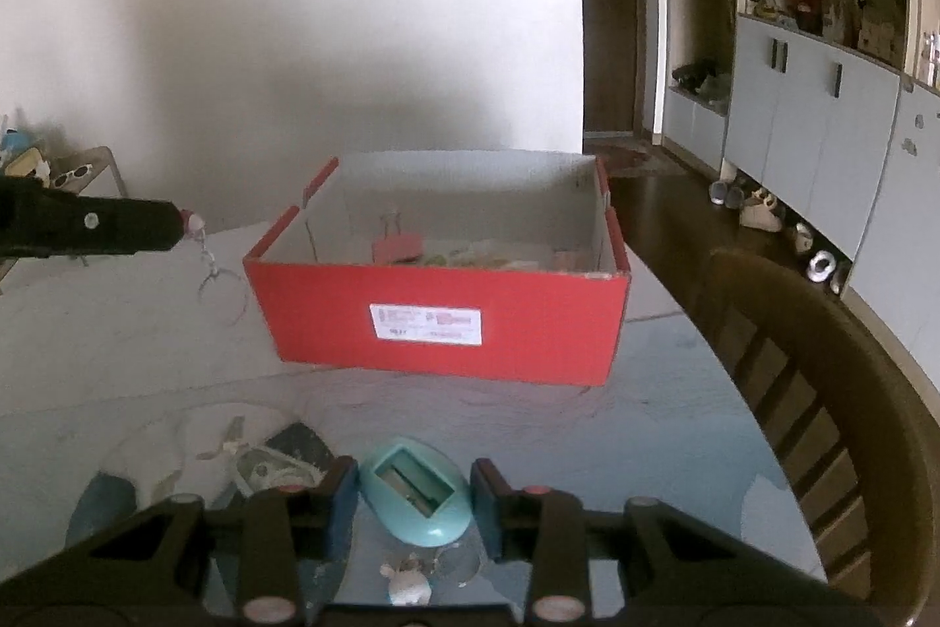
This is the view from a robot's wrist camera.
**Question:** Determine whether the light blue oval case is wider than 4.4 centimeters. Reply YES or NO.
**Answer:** NO.

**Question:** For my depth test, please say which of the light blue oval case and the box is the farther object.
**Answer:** The box.

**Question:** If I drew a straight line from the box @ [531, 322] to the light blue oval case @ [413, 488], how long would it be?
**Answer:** 20.0 centimeters.

